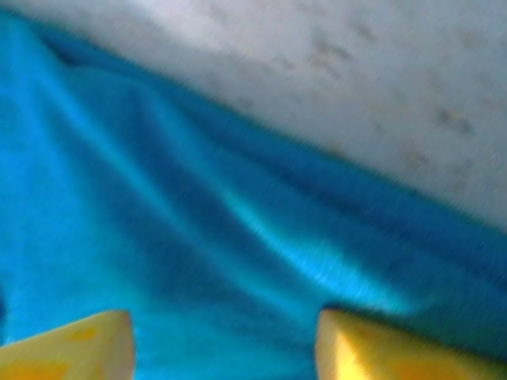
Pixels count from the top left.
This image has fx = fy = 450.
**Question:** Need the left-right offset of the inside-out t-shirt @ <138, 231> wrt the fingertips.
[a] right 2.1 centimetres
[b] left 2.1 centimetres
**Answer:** [b] left 2.1 centimetres

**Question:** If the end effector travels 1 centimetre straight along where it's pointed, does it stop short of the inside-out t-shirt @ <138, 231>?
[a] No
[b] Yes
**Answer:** [b] Yes

